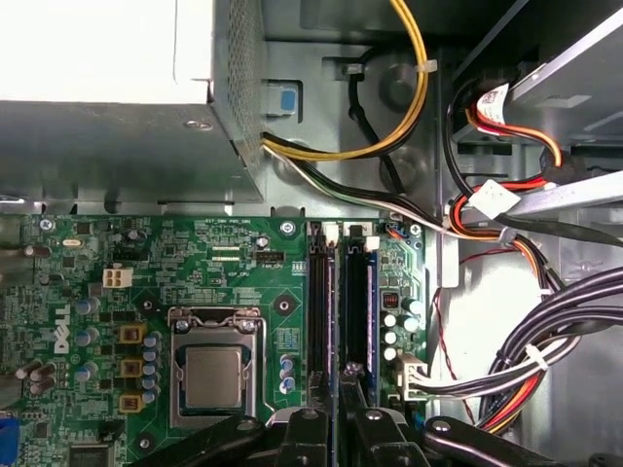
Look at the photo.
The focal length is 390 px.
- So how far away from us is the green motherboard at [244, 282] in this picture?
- 21.5 centimeters
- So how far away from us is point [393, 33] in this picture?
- 22.1 centimeters
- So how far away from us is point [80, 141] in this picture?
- 10.2 centimeters
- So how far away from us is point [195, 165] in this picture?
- 13.2 centimeters
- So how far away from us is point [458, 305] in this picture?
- 23.4 centimeters
